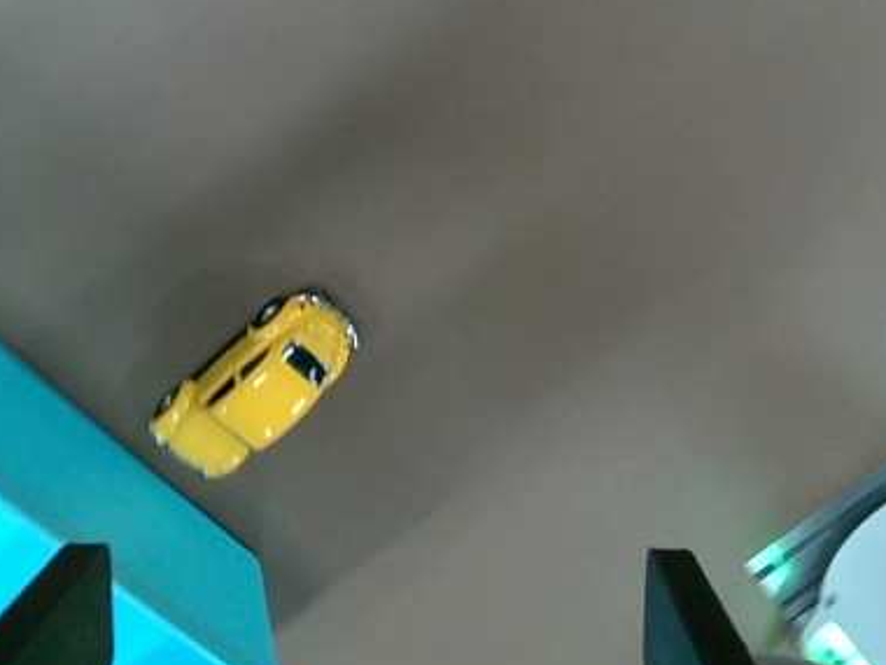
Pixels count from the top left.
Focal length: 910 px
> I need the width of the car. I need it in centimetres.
About 5.1 cm.
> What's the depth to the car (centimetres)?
About 42.6 cm.
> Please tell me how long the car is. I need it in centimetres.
About 10.7 cm.
